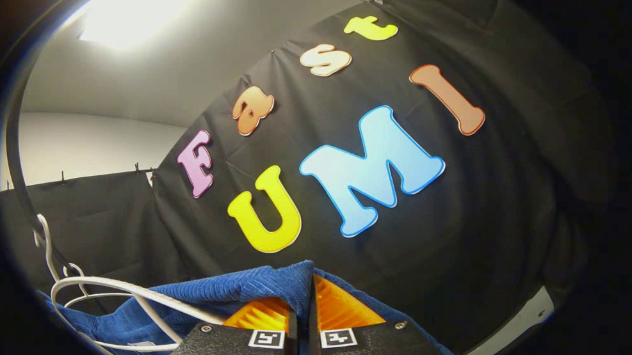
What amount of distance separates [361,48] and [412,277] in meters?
0.93

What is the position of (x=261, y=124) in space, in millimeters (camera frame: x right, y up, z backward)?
(-218, 246, -785)

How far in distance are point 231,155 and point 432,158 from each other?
2.474ft

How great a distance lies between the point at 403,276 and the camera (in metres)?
0.47

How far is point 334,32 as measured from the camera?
29.15 inches

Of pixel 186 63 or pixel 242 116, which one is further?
pixel 186 63

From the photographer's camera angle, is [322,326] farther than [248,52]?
No

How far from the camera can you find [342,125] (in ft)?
2.05

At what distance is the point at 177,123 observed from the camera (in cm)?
213.6

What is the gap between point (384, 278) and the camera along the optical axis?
486 millimetres

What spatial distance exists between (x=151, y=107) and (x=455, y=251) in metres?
2.81

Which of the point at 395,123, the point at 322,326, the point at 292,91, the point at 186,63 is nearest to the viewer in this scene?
the point at 322,326

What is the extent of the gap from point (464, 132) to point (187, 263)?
1.32m

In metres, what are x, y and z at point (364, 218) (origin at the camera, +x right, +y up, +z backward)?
(0.132, -0.126, -0.538)

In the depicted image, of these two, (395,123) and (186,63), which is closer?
(395,123)

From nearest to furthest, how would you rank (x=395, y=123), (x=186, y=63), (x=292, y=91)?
(x=395, y=123), (x=292, y=91), (x=186, y=63)

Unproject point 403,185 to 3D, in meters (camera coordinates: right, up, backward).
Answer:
(0.237, -0.024, -0.516)

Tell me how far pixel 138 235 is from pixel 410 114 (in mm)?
1330

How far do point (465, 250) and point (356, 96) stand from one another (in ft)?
2.11

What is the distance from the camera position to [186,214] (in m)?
0.86

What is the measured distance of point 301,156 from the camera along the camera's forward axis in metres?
0.67

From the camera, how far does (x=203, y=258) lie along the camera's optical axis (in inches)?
30.56

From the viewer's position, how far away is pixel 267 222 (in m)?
0.68
